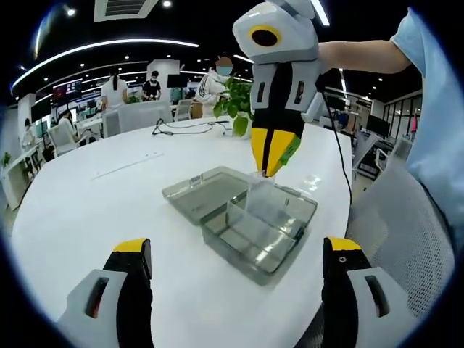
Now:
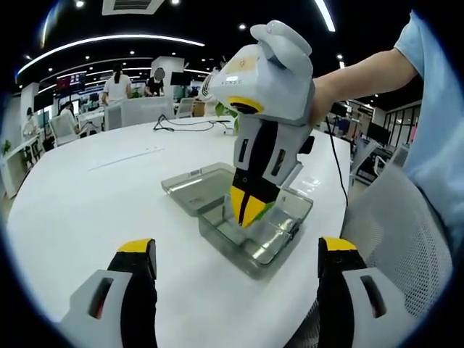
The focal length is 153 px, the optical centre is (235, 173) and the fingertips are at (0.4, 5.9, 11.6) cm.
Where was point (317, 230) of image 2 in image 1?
[322, 232]
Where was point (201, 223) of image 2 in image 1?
[205, 232]
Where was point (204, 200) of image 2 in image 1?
[206, 208]
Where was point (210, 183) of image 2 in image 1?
[212, 189]
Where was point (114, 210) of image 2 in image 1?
[117, 221]
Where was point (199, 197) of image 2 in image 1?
[201, 205]
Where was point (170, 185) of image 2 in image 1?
[172, 193]
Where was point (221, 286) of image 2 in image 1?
[227, 294]
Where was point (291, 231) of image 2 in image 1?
[296, 236]
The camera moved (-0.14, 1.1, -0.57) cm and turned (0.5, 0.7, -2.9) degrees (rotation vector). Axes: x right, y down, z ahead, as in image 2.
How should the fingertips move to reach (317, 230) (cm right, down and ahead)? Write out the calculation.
In image 1: (322, 232)
Lens distortion: too large to triangulate
Depth: about 23.8 cm
Right of the camera: about 15.1 cm
Down from the camera: about 10.6 cm
Offset = (right, down, depth) - fingertips = (15.1, 10.6, 23.8) - (0.4, 5.9, 11.6) = (14.7, 4.7, 12.2) cm
Between the fingers? no
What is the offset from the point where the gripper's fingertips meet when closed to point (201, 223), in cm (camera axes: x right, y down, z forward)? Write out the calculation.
In image 1: (205, 232)
Lens distortion: small
Without the rotation = (205, 232) rotated by (-0.5, -0.7, 2.9) degrees = (200, 232)
Shift in y = 232 - 223 = 9 px, too small to triangulate
Depth: about 19.3 cm
Right of the camera: about -4.5 cm
Down from the camera: about 6.7 cm
Offset = (right, down, depth) - fingertips = (-4.5, 6.7, 19.3) - (0.4, 5.9, 11.6) = (-4.9, 0.8, 7.7) cm
Between the fingers? no
